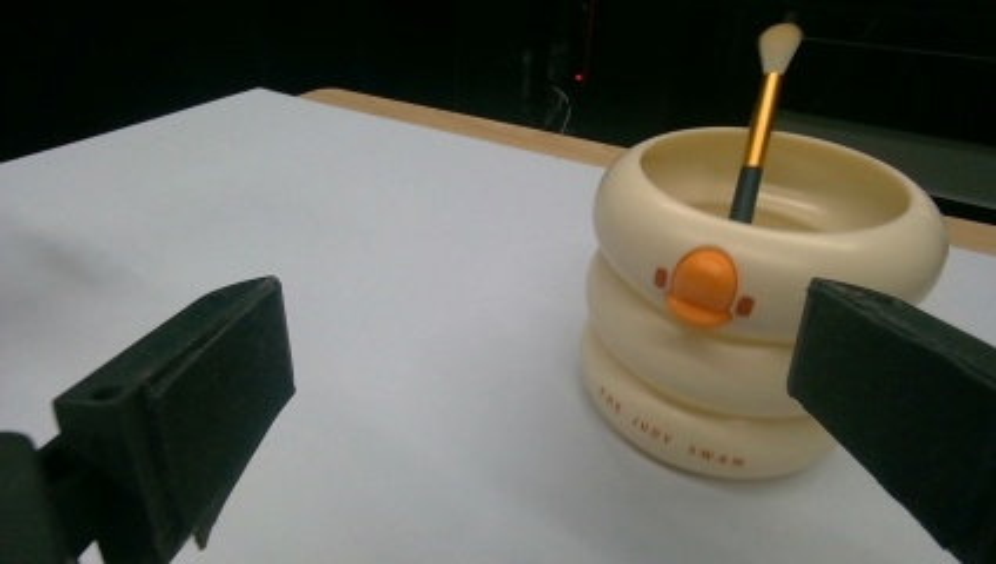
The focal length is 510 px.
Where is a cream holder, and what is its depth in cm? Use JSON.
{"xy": [701, 276], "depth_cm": 13.3}
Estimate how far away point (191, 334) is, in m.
0.065
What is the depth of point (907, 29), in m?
1.218
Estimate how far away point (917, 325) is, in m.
0.072
